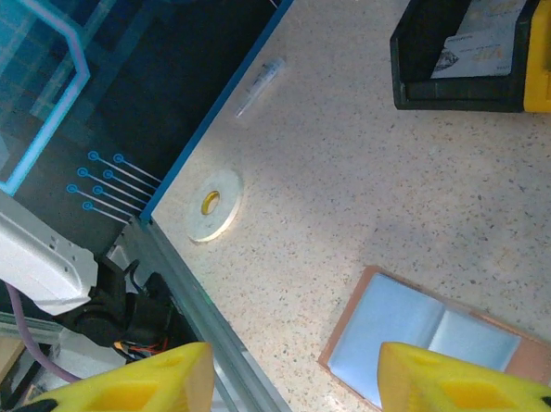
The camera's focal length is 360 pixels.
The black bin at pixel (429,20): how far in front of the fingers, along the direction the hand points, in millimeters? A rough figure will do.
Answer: 347 mm
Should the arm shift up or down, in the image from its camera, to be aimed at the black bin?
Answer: Up
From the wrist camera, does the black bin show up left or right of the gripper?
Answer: Right
